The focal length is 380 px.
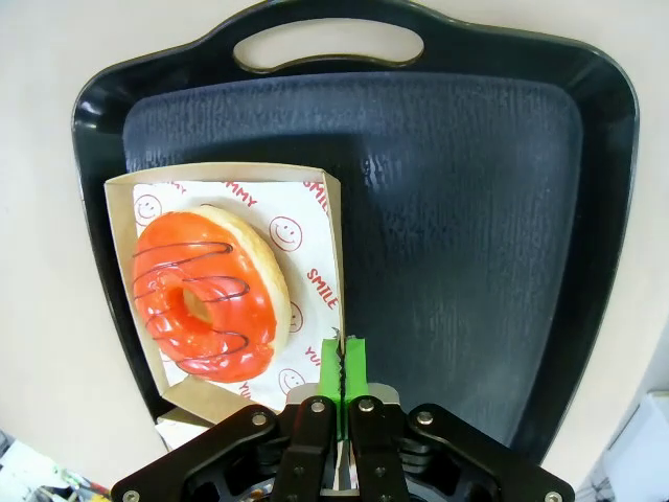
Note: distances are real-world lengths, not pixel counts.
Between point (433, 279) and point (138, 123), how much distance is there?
18.6 cm

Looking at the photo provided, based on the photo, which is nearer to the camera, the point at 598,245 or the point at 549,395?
the point at 598,245

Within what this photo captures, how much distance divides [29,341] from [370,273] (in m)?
0.36

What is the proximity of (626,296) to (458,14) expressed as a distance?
0.617 ft

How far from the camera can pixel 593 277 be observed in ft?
0.54

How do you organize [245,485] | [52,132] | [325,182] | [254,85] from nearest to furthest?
[245,485], [325,182], [254,85], [52,132]

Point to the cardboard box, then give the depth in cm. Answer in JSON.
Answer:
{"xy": [326, 224], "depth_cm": 15.3}

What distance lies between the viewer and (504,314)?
0.20 metres

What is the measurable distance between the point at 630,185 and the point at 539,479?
0.14 metres

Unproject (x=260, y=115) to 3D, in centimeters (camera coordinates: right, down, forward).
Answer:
(-3.7, -7.1, 17.5)

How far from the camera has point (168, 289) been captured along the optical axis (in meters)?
0.17

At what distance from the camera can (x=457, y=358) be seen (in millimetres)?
214

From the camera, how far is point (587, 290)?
0.558 feet

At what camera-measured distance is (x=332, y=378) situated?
0.12 m

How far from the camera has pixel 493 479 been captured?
7.2cm

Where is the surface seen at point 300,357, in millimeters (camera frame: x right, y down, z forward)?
(-17, 47, 180)

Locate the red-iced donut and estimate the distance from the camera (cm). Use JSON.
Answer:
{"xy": [210, 296], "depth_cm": 15.7}

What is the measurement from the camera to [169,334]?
17.4 centimetres

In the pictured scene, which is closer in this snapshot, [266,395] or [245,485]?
[245,485]
